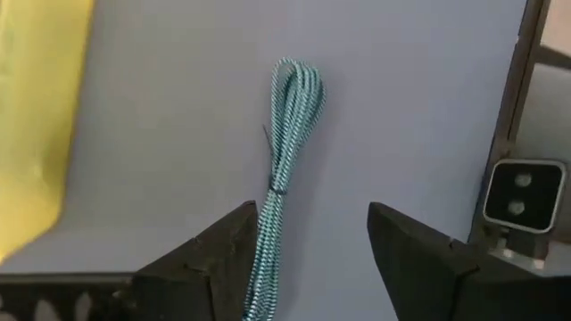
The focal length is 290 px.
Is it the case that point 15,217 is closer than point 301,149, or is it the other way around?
point 15,217

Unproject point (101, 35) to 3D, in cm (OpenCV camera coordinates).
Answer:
(-11.1, -7.6, 16.9)

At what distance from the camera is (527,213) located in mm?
176

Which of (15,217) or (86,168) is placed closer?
(15,217)

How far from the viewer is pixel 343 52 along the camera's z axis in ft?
0.65

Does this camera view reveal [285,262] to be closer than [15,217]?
No

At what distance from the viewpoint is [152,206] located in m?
0.18

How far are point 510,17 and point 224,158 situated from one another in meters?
0.24

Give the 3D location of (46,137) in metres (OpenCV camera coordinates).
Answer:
(-0.120, -0.013, 0.143)

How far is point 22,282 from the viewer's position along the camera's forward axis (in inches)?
1.34

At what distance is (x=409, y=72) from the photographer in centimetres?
20.9

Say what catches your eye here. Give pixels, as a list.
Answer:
- cable (290, 134)

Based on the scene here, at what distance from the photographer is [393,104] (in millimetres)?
208

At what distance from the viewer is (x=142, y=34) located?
17.6cm

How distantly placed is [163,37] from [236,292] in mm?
164

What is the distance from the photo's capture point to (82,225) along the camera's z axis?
0.17m

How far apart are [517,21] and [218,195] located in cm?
26.2

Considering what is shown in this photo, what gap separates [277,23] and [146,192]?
0.14 meters
